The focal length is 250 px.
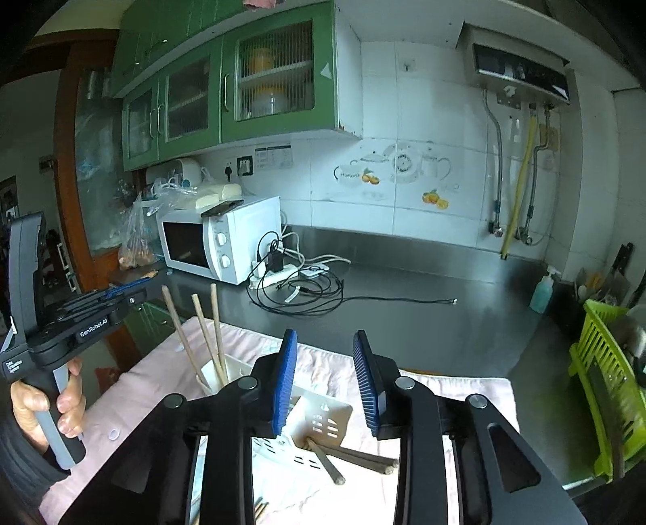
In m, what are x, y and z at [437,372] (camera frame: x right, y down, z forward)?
(0.245, 0.206, 0.458)

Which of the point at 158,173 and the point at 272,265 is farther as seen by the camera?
the point at 158,173

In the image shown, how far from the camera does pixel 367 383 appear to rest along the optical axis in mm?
89

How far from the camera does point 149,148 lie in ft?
2.487

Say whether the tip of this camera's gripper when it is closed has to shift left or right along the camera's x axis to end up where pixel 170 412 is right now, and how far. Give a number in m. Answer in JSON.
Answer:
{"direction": "left", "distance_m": 0.050}

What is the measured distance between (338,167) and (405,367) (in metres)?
0.719

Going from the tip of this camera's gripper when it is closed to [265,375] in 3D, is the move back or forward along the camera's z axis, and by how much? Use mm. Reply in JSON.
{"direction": "back", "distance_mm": 42}

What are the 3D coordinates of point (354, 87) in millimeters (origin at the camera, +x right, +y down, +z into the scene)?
(100, -574, 601)

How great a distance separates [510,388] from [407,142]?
79.3 cm

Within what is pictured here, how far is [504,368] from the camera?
0.432 m

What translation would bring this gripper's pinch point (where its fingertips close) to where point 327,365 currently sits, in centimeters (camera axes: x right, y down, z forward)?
(0.9, 14.6, 34.7)

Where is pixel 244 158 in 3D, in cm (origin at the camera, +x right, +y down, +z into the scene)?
(-34.4, -51.0, 97.3)

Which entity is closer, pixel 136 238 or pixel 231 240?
pixel 231 240

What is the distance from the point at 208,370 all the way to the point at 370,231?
0.781 metres

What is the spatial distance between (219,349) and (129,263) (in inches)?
39.55

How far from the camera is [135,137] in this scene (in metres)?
0.785

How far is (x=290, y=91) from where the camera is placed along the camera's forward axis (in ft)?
1.996

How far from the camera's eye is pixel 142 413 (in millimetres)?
321

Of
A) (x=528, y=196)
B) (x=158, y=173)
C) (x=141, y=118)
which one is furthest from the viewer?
(x=158, y=173)

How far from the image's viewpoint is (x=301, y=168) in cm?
91.5

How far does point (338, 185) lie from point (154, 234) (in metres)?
0.897

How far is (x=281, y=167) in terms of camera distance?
938mm

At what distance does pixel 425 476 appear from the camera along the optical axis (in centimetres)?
4.3

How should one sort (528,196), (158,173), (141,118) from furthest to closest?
(158,173) → (141,118) → (528,196)

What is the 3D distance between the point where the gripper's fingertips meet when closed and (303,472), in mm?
274

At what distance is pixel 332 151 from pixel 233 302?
63.5 cm
